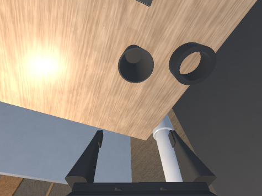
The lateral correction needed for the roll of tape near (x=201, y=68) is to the right.
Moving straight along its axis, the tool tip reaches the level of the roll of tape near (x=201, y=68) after 224 mm.
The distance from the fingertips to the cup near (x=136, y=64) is 229 mm.
